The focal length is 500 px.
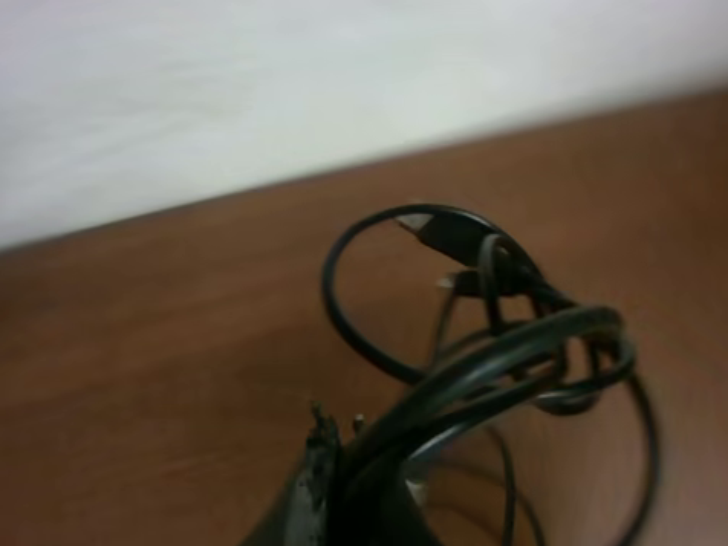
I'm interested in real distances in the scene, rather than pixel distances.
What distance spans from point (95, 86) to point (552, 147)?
0.417m

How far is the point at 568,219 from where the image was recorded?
0.467 metres

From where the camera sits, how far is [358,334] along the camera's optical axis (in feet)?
1.334

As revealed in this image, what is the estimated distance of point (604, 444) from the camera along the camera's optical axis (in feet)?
1.213

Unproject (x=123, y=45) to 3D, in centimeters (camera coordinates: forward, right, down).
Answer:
(32.5, -16.0, -15.2)

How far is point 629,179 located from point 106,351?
0.504m

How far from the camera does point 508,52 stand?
0.438 meters

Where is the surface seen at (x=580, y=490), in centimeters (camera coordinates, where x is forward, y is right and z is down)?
(35.4, 15.4, 15.5)

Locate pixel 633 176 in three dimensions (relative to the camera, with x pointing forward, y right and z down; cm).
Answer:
(49.2, 26.6, -9.5)

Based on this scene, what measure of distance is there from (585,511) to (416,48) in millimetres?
371

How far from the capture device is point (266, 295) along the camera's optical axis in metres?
0.424

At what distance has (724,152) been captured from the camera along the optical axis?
0.509 meters

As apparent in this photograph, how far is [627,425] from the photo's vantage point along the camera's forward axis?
377mm

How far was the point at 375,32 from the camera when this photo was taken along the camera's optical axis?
1.240 feet

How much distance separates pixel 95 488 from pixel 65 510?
23 mm

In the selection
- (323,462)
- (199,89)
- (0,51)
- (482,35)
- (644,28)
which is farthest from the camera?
(644,28)

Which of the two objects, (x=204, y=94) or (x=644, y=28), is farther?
(x=644, y=28)

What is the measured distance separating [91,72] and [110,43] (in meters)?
0.027

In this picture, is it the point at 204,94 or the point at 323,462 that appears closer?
the point at 323,462

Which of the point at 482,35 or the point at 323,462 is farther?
the point at 482,35

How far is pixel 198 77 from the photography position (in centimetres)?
36.4

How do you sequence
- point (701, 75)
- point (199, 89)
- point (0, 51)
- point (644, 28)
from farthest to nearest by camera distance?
point (701, 75) → point (644, 28) → point (199, 89) → point (0, 51)

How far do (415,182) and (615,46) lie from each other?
0.752 feet
